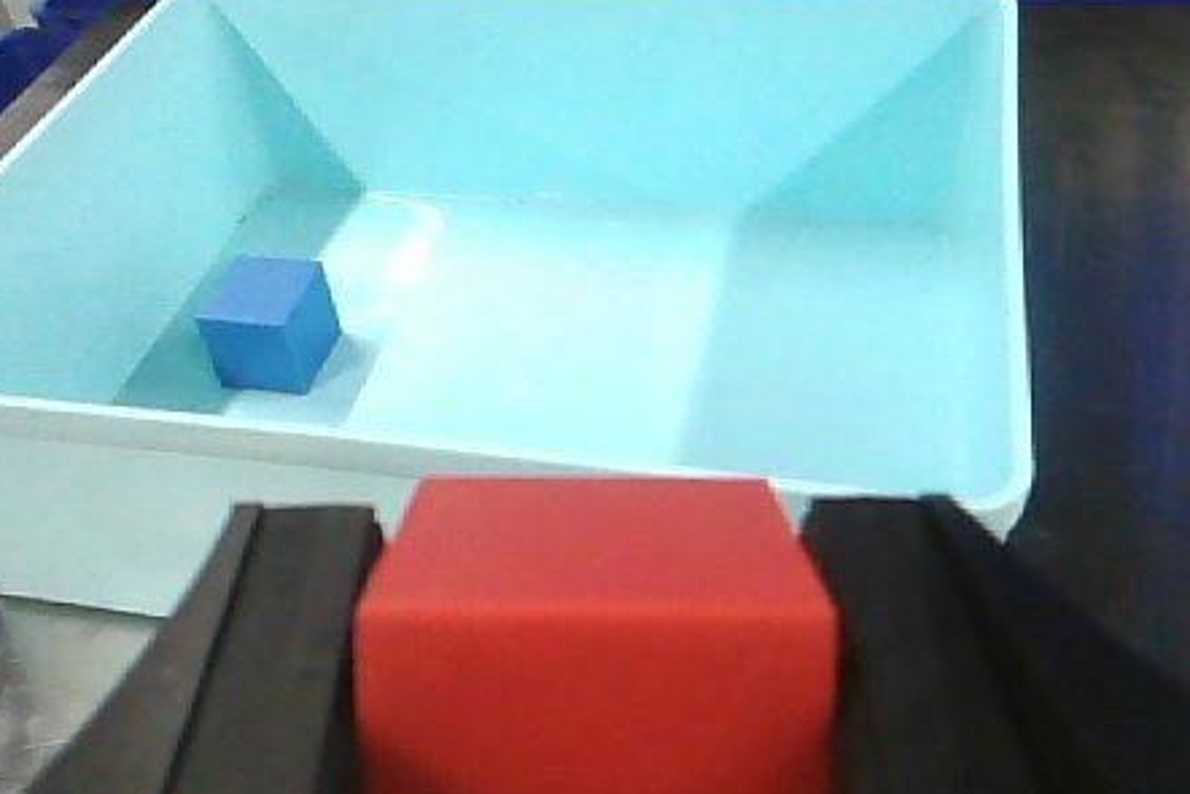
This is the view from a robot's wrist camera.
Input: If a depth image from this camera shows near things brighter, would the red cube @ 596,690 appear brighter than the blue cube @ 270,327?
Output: yes
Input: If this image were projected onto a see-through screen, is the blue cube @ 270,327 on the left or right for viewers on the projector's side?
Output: left
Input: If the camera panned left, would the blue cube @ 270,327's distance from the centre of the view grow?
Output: no
